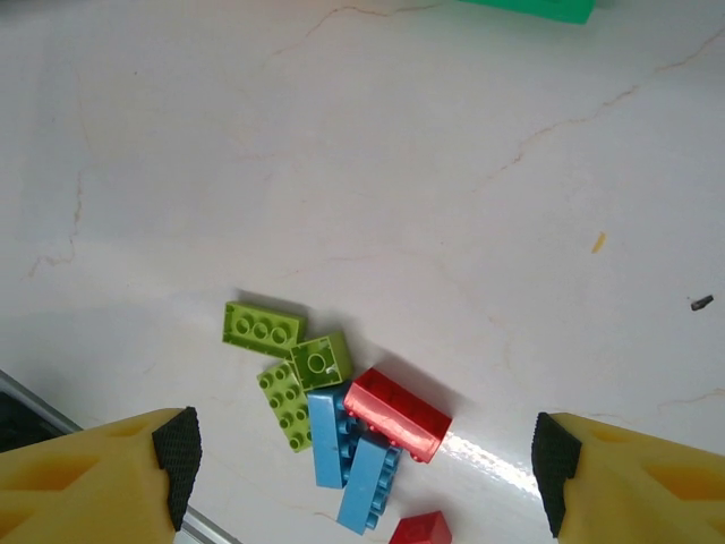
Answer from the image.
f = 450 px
What depth does the camera see pixel (x=502, y=510) at? Report lengths in inches. Just the number. 11
how far apart pixel (x=665, y=277) and pixel (x=241, y=212)
Report lengths in inches. Just the number. 11
is pixel (x=680, y=136) further away than 4.3 in from cam Yep.
Find the depth of pixel (x=246, y=186). Report lengths in inches. Just the number. 13
